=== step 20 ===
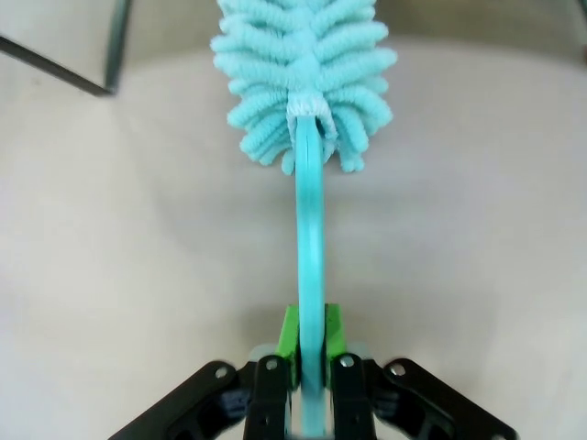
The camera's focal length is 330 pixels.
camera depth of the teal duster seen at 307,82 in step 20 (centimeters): 11.3
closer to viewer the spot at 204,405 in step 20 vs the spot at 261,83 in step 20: spot at 204,405 in step 20
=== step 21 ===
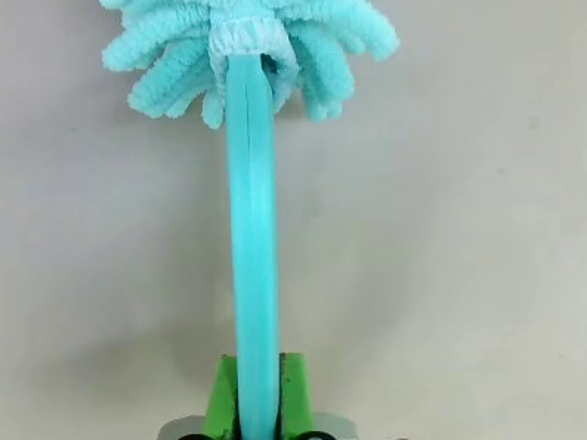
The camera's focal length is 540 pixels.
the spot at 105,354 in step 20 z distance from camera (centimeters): 20.7
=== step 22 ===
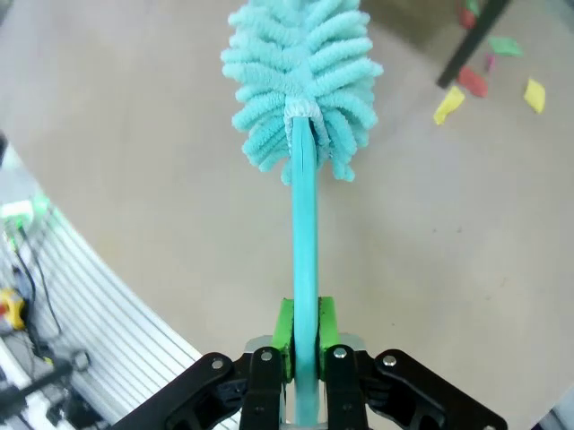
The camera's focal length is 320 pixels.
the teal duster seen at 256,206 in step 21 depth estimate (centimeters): 11.8
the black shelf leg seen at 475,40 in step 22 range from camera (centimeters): 25.7
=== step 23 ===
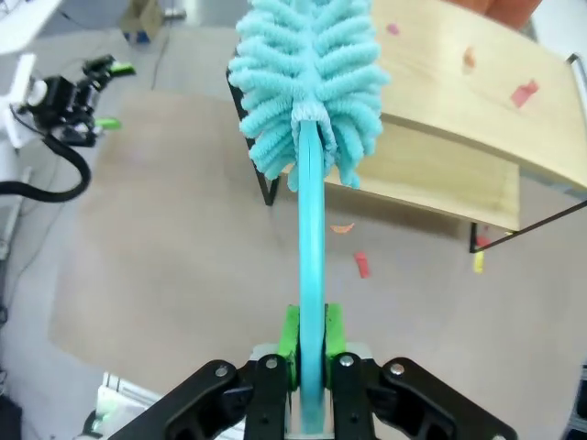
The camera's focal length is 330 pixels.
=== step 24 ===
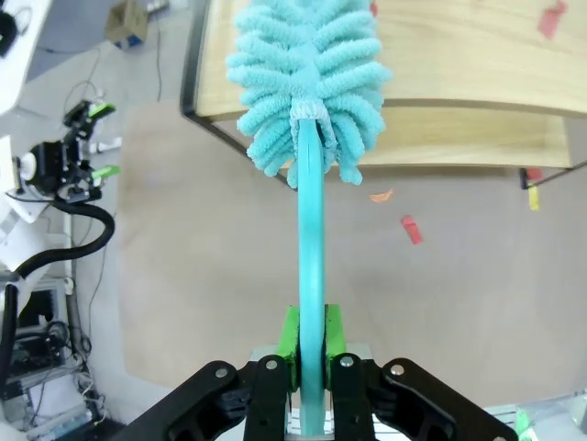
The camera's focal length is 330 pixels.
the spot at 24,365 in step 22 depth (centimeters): 56.7
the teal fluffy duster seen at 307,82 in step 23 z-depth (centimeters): 11.6
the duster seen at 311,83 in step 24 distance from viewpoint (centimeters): 11.6
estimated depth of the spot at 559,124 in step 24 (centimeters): 31.6
